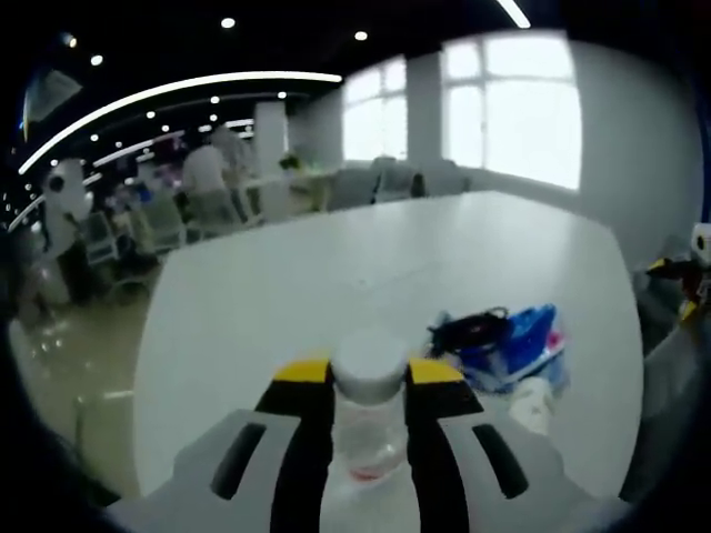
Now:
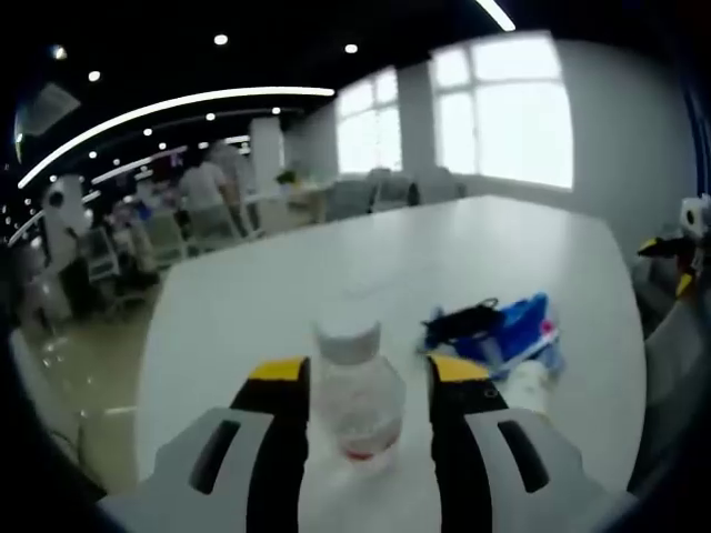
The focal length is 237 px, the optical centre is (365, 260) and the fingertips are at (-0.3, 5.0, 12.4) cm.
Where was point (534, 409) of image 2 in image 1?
[535, 430]
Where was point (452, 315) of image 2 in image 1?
[459, 322]
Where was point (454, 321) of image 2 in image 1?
[461, 329]
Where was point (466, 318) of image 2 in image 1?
[472, 326]
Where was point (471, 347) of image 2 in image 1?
[477, 358]
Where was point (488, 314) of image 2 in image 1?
[495, 324]
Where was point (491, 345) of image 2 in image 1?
[498, 358]
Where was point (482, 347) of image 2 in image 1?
[489, 359]
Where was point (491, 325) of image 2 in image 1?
[499, 337]
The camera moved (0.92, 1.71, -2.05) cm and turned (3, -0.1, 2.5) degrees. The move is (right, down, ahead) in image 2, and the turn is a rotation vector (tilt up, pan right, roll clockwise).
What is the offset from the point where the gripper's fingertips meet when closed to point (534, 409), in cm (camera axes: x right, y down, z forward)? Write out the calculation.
Match in image 1: (535, 430)
Lens distortion: too large to triangulate
Depth by eye ≈ 13.0 cm
Right of the camera ≈ 14.2 cm
Down from the camera ≈ 12.5 cm
From the fingertips = (right, down, depth) - fingertips = (14.2, 12.5, 13.0) - (-0.3, 5.0, 12.4) = (14.5, 7.5, 0.6) cm
If I closed now, would that point be between the fingertips? no
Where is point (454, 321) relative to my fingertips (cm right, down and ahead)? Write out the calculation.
Match in image 1: (461, 329)
Lens distortion: too large to triangulate
Depth by eye ≈ 29.6 cm
Right of the camera ≈ 12.0 cm
Down from the camera ≈ 8.2 cm
From the fingertips = (right, down, depth) - fingertips = (12.0, 8.2, 29.6) - (-0.3, 5.0, 12.4) = (12.3, 3.2, 17.2) cm
If I closed now, would that point be between the fingertips? no
